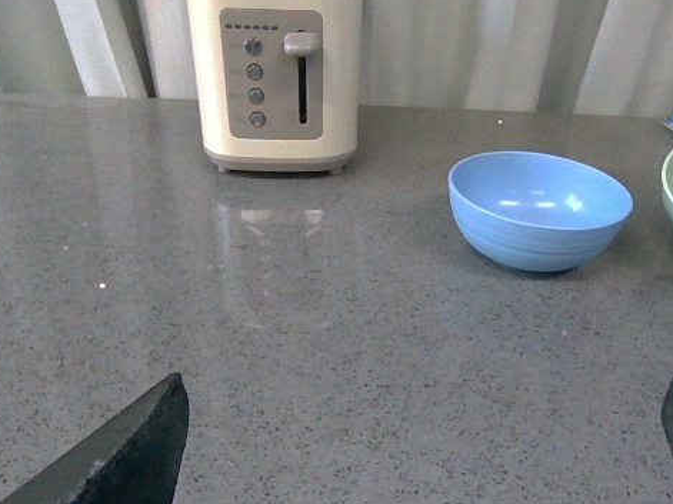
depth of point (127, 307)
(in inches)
I'd say 15.1 inches.
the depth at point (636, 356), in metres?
It's 0.345 metres away.
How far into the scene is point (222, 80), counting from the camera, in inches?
20.1 inches, roughly.
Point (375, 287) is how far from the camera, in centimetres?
It's about 40.5 centimetres away.
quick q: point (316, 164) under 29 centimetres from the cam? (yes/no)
no
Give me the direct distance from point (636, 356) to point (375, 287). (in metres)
I'd say 0.176 metres.
